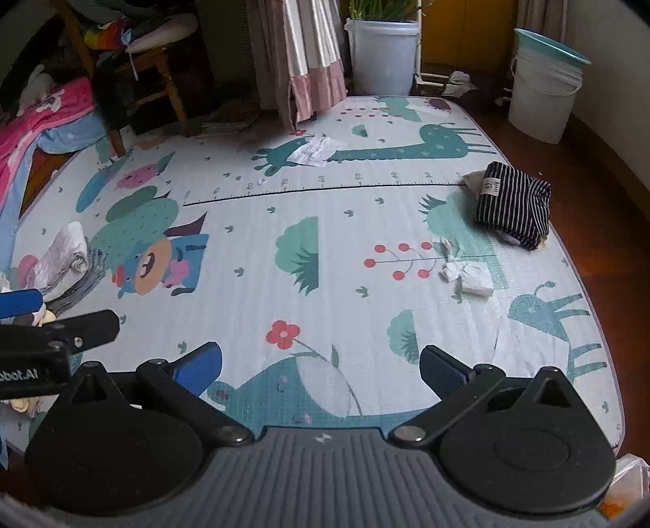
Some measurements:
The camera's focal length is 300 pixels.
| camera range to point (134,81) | 0.835 m |
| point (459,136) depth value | 0.913 m |
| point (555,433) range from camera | 0.047 m |
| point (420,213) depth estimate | 0.686 m |
